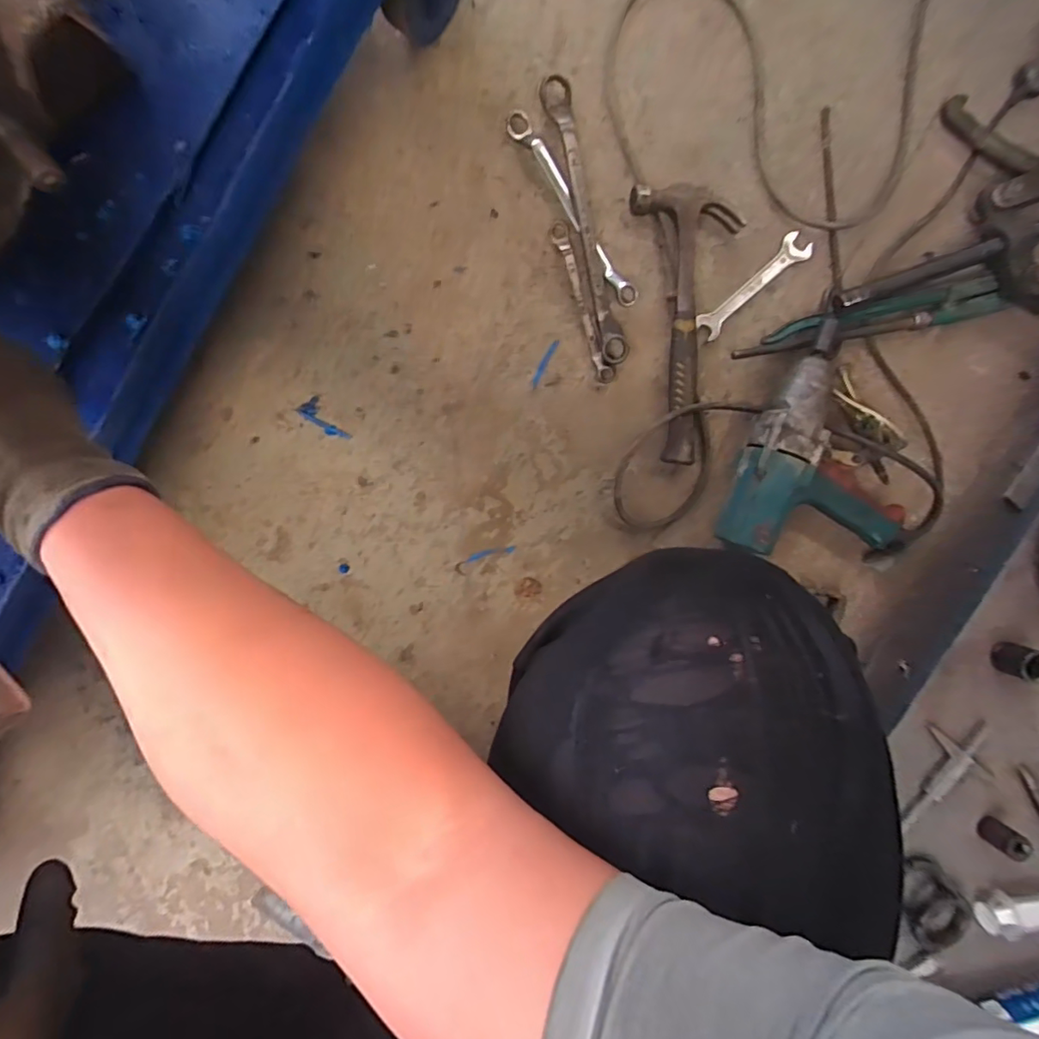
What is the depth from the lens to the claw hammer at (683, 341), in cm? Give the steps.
Edges: (654, 187), (689, 466)
Real size across the line of sight ≈ 33.7 cm
Size in the image = sqrt((689 - 654)^2 + (466 - 187)^2) = 281 px
Focal length ≈ 540 px
Depth = focal length * real size / size in the image = 540 * 33.7 / 281 = 64.8 cm
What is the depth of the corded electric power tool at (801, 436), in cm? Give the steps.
Edges: (836, 319), (836, 523)
Real size across the line of sight ≈ 24.9 cm
Size in the image = 523 - 319 = 204 px
Depth = focal length * real size / size in the image = 540 * 24.9 / 204 = 65.9 cm
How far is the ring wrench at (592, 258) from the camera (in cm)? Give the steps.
Edges: (551, 75), (616, 368)
Real size across the line of sight ≈ 35.3 cm
Size in the image = sqrt((616 - 551)^2 + (368 - 75)^2) = 300 px
Depth = focal length * real size / size in the image = 540 * 35.3 / 300 = 63.5 cm
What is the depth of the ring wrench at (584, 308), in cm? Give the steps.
Edges: (556, 223), (608, 383)
Real size across the line of sight ≈ 20.3 cm
Size in the image = sqrt((608 - 556)^2 + (383 - 223)^2) = 168 px
Depth = focal length * real size / size in the image = 540 * 20.3 / 168 = 65.2 cm
